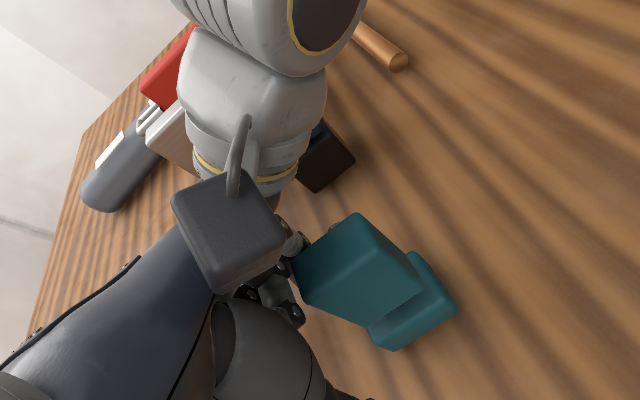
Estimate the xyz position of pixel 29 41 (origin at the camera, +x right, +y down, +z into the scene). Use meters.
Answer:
(-1.384, -0.755, 1.620)

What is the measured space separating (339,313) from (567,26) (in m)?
0.314

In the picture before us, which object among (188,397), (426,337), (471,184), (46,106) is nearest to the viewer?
(188,397)

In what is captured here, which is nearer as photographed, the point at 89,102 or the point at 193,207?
the point at 193,207

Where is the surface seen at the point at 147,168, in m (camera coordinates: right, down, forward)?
(-0.322, -0.059, 0.635)

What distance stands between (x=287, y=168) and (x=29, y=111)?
8.575 ft

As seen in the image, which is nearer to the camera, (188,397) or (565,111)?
(188,397)

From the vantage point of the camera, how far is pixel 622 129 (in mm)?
235

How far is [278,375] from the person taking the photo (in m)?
0.094

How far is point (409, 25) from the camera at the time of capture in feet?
1.375

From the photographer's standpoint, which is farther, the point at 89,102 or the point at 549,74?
the point at 89,102

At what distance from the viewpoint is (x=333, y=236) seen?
18.1cm

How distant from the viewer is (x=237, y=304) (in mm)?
98

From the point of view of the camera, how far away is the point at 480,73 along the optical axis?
32.5 cm

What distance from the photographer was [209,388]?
79 millimetres

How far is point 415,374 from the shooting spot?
23.7cm

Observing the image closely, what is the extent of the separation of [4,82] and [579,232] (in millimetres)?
2683

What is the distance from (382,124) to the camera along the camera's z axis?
0.367 metres

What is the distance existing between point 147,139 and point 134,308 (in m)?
0.363

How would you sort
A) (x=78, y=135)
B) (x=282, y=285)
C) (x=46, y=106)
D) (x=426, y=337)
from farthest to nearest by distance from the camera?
(x=78, y=135) → (x=46, y=106) → (x=426, y=337) → (x=282, y=285)

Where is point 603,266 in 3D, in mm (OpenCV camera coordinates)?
(172, 40, 206)

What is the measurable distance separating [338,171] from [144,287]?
0.941 feet

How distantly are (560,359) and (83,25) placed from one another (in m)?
2.153
